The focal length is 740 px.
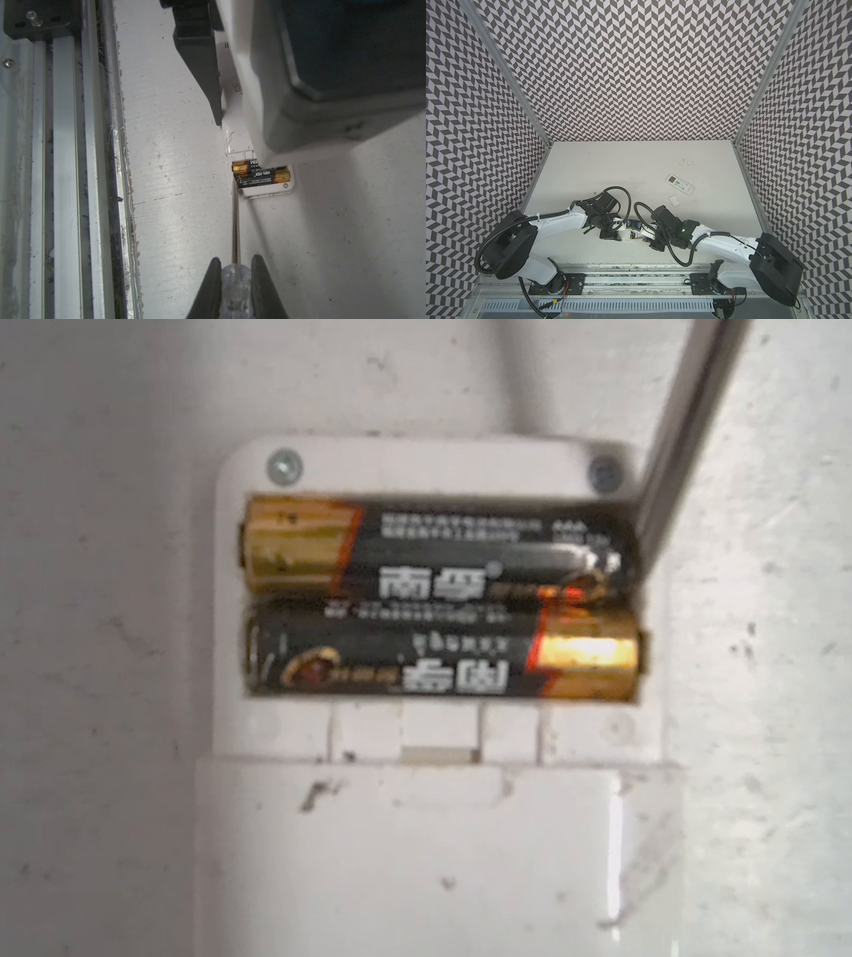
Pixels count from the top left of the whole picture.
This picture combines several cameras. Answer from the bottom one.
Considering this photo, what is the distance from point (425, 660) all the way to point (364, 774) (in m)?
0.013

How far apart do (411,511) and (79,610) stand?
47mm

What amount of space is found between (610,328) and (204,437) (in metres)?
0.054

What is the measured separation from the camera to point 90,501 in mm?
95

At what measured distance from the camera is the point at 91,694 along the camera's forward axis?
0.097 m

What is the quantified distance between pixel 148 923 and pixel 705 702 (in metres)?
0.079

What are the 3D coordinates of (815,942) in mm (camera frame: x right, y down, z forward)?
(50, 37, 101)

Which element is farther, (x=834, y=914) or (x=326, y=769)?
(x=834, y=914)

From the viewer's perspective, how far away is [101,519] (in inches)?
3.76

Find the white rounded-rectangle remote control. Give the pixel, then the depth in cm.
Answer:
[436, 889], 8.0 cm

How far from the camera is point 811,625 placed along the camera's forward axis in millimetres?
98

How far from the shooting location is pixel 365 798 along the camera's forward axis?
0.079m

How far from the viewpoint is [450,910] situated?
0.080 meters

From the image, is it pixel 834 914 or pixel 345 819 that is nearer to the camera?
pixel 345 819

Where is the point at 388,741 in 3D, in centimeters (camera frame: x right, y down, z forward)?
(-0.4, 1.1, 8.1)

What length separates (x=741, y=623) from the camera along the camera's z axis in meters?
0.098

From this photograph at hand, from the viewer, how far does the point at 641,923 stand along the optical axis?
0.082 metres
